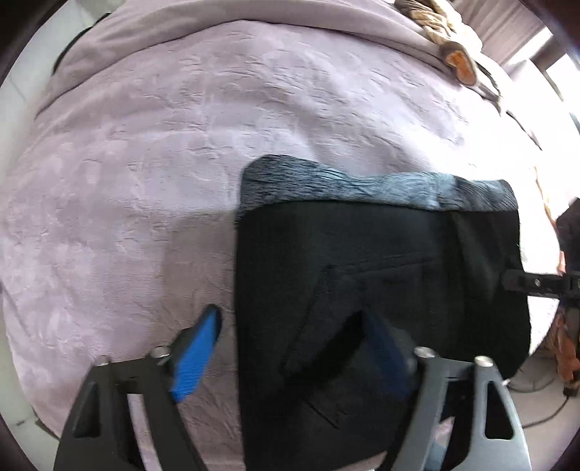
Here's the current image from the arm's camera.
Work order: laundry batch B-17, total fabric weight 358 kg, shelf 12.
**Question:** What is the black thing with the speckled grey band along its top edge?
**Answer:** It looks like a piece of dark fabric, probably a garment.

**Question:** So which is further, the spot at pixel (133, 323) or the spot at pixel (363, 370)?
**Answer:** The spot at pixel (133, 323).

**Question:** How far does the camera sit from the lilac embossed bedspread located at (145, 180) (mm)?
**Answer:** 153 mm.

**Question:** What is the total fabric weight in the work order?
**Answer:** 358 kg

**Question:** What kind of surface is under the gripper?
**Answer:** It is a soft, pale lilac or pinkish-grey cloth cover with a raised texture.

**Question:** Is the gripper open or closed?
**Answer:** The gripper is open, with its two fingers spread apart.

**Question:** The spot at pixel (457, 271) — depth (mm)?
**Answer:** 139 mm.

